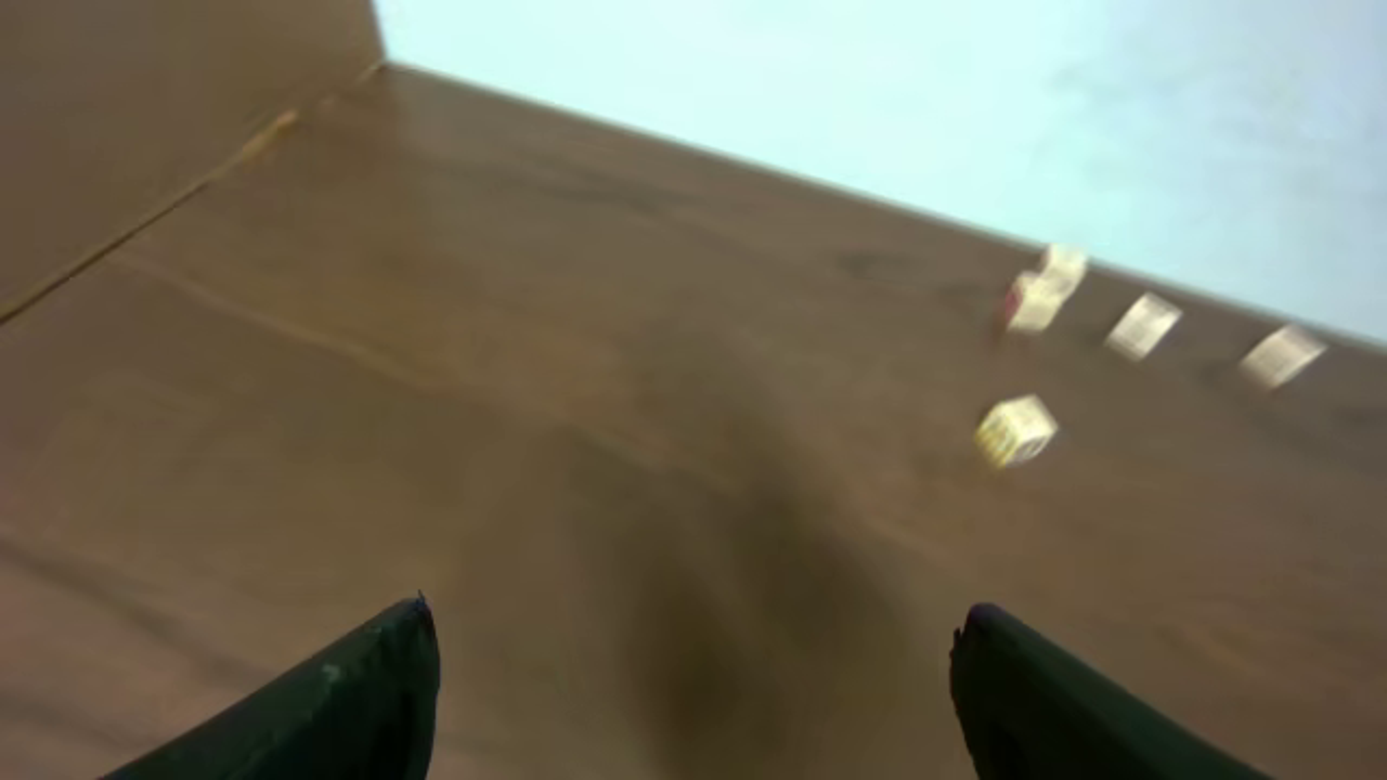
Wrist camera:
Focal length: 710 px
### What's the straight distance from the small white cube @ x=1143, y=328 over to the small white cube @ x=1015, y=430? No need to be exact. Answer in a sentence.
Going straight from the small white cube @ x=1143, y=328 to the small white cube @ x=1015, y=430 covers 18 centimetres.

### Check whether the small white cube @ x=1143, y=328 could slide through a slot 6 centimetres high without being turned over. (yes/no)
yes

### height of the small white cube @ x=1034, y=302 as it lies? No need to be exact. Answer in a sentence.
As it sits, the small white cube @ x=1034, y=302 is 3 centimetres tall.

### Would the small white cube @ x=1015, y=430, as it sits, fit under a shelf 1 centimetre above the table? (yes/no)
no

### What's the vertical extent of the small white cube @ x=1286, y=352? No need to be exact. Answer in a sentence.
As it sits, the small white cube @ x=1286, y=352 is 3 centimetres tall.

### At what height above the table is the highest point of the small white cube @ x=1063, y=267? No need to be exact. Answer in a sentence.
The top of the small white cube @ x=1063, y=267 is 3 centimetres above the table.

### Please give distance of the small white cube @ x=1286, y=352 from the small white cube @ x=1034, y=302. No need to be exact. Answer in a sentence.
distance from the small white cube @ x=1286, y=352 to the small white cube @ x=1034, y=302 is roughly 19 centimetres

